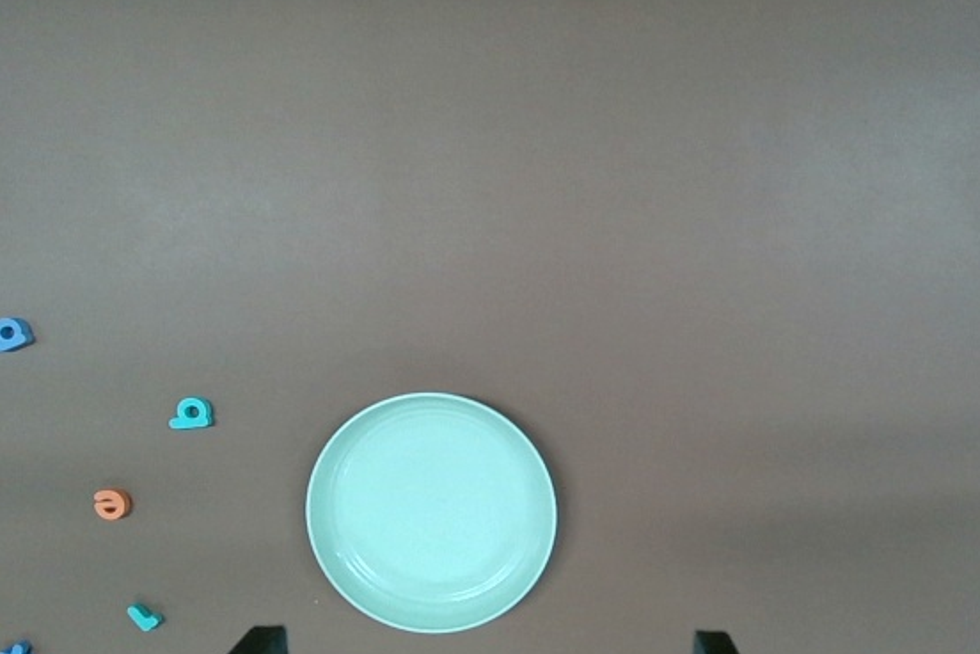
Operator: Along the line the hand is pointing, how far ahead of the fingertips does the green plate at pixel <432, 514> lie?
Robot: Approx. 0.397 meters.
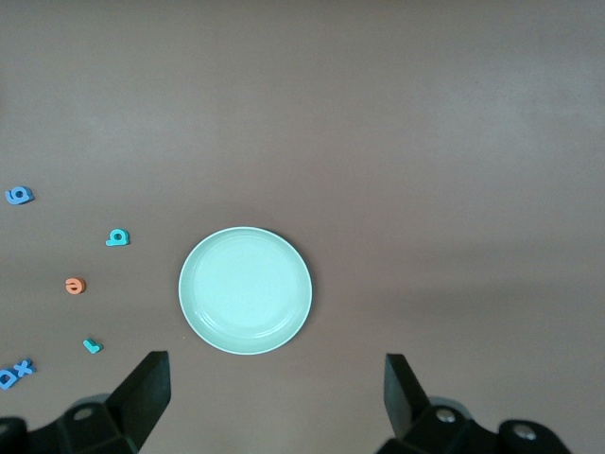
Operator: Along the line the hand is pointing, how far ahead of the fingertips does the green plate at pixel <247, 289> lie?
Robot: Approx. 0.396 meters.
